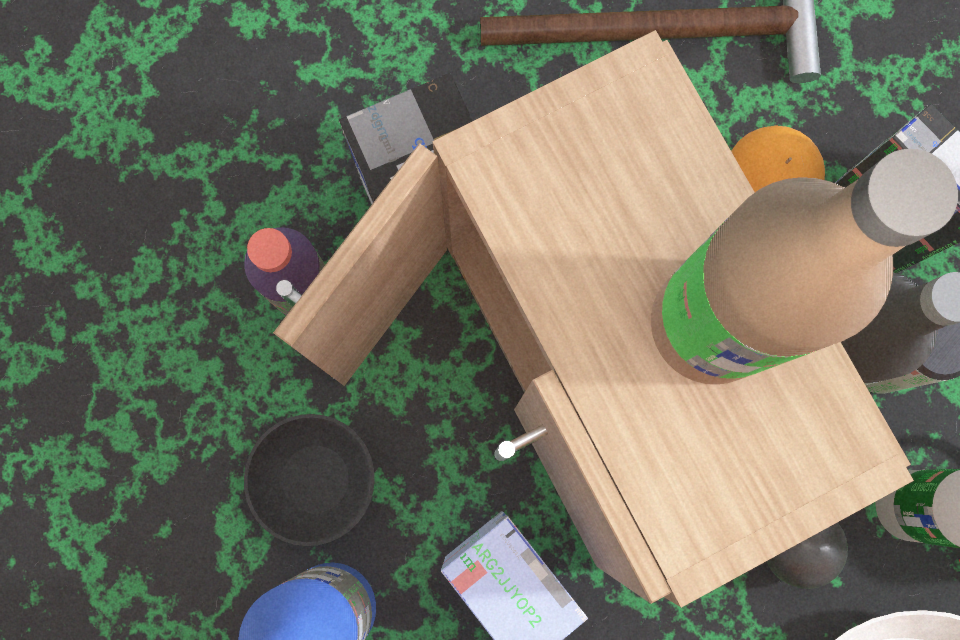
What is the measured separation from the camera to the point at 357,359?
0.90 m

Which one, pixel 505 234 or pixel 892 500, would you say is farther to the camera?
pixel 892 500

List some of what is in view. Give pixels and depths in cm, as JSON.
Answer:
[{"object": "hammer", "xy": [670, 27], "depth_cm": 95.9}]

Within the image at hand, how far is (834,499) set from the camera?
0.64 m

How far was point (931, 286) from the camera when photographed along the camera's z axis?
64.7 cm

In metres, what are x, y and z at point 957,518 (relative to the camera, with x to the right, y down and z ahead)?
(0.343, 0.143, 0.775)

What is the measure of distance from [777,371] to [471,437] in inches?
13.33

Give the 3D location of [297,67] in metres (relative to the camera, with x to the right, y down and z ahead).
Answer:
(-0.165, -0.228, 0.975)

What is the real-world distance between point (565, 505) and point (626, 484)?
10.53 inches

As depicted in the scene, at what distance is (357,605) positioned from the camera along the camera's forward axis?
79.0cm

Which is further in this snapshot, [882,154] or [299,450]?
[299,450]

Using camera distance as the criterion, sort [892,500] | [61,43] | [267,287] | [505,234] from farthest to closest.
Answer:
[61,43]
[892,500]
[267,287]
[505,234]

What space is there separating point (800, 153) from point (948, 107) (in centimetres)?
18.9

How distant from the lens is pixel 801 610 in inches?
35.75

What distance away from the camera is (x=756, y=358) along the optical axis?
0.52 metres

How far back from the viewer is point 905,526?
0.87 metres

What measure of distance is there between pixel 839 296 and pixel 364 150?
446mm

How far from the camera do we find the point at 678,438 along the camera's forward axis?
647 mm
